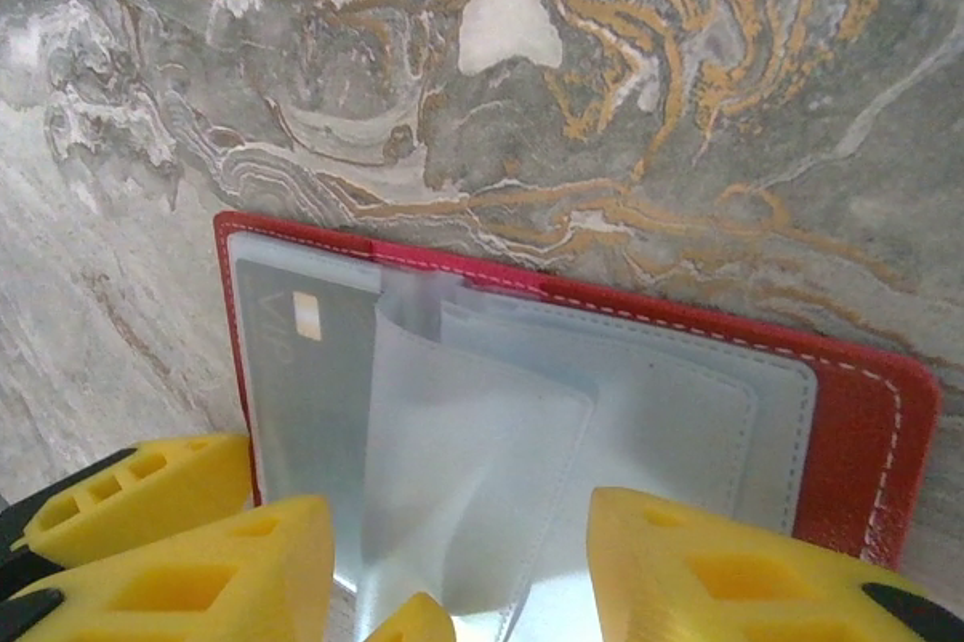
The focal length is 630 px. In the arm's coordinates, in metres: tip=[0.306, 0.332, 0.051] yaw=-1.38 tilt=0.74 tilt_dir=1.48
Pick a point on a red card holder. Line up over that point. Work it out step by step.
Red card holder: pixel (876, 404)
Spot straight below the gripper: (567, 443)
Gap right in the picture ≈ 0.045 m
Gap up in the picture ≈ 0.020 m
Picture right, in the arm's axes = (cos(yaw), sin(yaw)) = (cos(-1.38), sin(-1.38)) = (0.190, -0.982)
Picture up, in the arm's axes = (-sin(yaw), cos(yaw)) = (0.982, 0.190)
Move = gap right × picture right + gap up × picture up = 0.045 × (0.190, -0.982) + 0.020 × (0.982, 0.190) = (0.028, -0.040) m
Goal = tip + move = (0.306, 0.332) + (0.028, -0.040) = (0.334, 0.292) m
Length of the move = √(0.028² + (-0.040)²) = 0.049 m
Lined up already (within 0.02 m)? 0.049 ≥ 0.02, so no
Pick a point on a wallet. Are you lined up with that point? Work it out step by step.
Wallet: pixel (457, 396)
Spot straight below the gripper: (567, 443)
Gap right in the picture ≈ -0.025 m
Gap up in the picture ≈ 0.003 m
Picture right, in the arm's axes = (cos(yaw), sin(yaw)) = (cos(-1.38), sin(-1.38)) = (0.190, -0.982)
Picture up, in the arm's axes = (-sin(yaw), cos(yaw)) = (0.982, 0.190)
Move = gap right × picture right + gap up × picture up = -0.025 × (0.190, -0.982) + 0.003 × (0.982, 0.190) = (-0.002, 0.025) m
Goal = tip + move = (0.306, 0.332) + (-0.002, 0.025) = (0.304, 0.357) m
Length of the move = √((-0.002)² + 0.025²) = 0.025 m
Lined up (within 0.02 m)? 0.025 ≥ 0.02, so no
